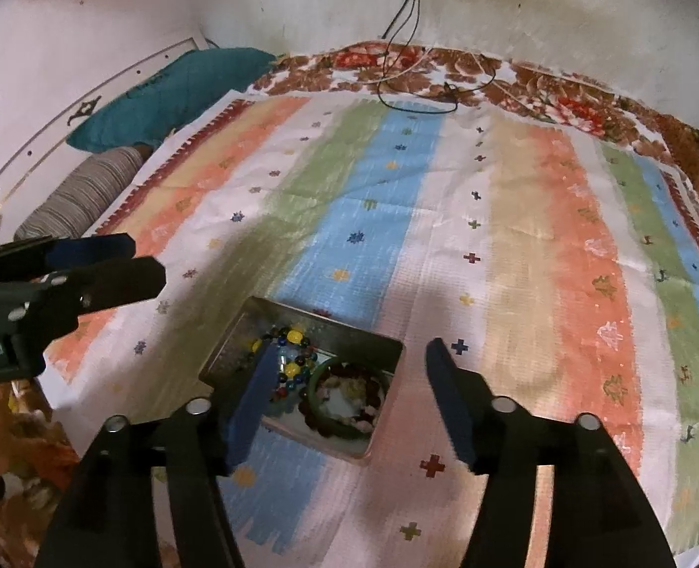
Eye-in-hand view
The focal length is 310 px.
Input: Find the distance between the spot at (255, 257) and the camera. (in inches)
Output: roughly 14.4 inches
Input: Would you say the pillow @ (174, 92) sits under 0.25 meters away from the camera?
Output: nope
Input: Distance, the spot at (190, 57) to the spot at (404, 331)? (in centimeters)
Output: roughly 115.6 centimeters
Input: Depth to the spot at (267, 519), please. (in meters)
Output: roughly 0.180 meters
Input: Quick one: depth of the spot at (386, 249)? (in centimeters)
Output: roughly 35.2 centimeters
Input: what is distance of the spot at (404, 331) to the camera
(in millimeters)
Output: roughly 289 millimeters
